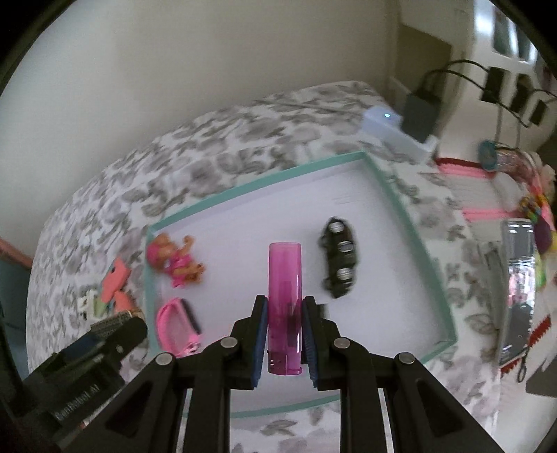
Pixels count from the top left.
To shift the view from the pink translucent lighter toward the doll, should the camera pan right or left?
Left
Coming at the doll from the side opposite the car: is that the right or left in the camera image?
Left
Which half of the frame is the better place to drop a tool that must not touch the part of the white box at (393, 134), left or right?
Left
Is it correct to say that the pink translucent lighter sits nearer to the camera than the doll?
Yes
